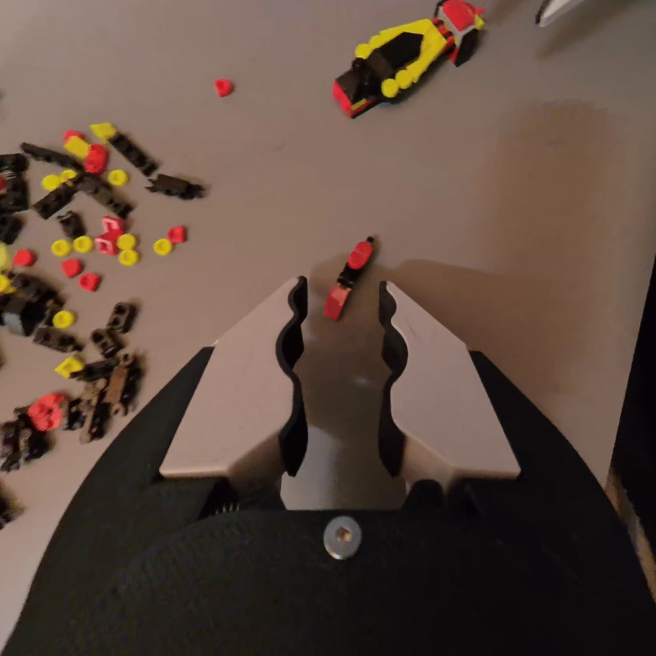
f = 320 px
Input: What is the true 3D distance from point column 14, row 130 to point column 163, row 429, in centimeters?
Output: 21.1
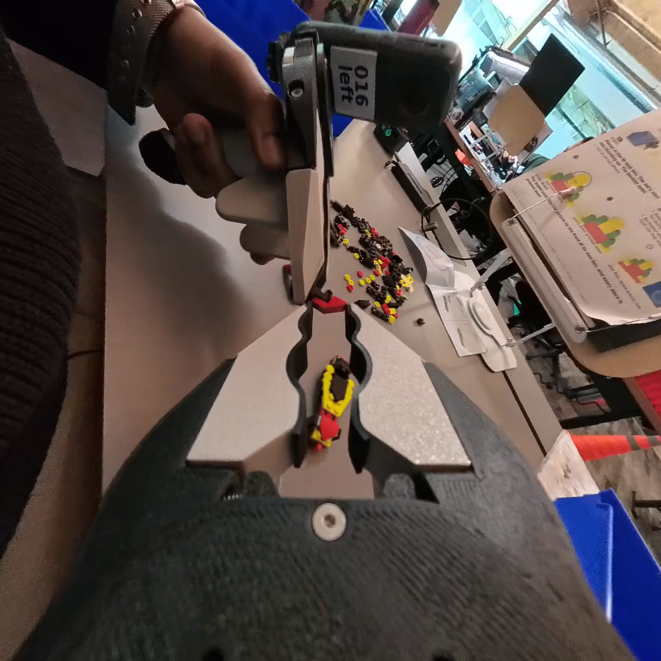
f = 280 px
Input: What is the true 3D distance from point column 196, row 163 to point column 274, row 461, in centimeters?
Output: 18.5
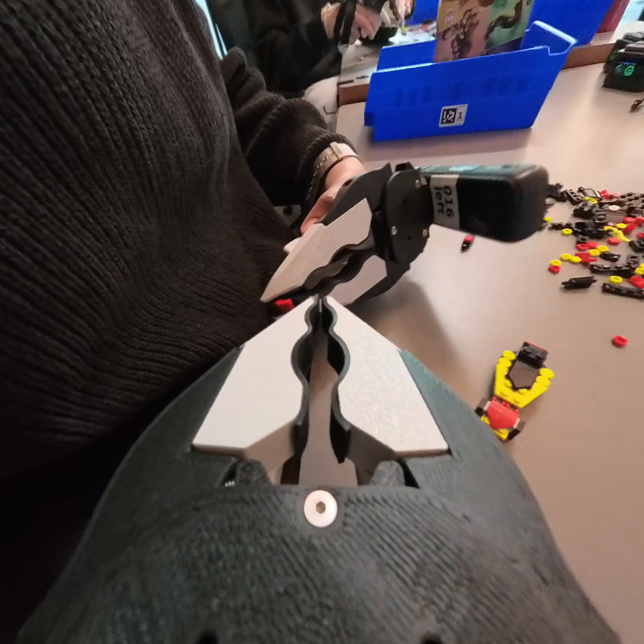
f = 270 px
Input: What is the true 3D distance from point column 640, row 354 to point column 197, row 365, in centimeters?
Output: 31.6
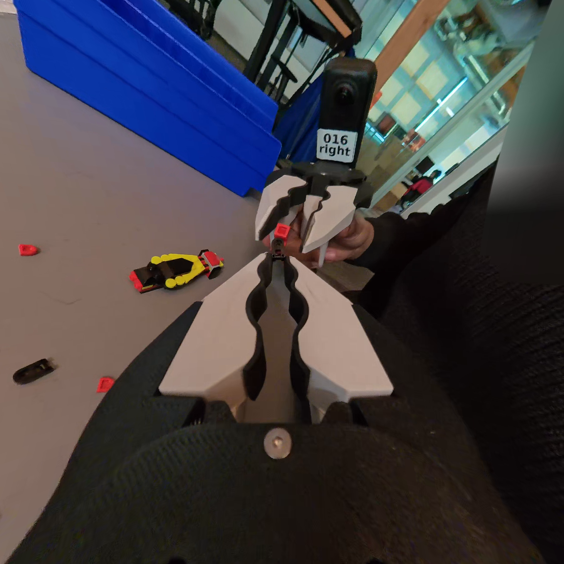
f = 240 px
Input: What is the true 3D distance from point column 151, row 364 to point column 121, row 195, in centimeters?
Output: 23.0
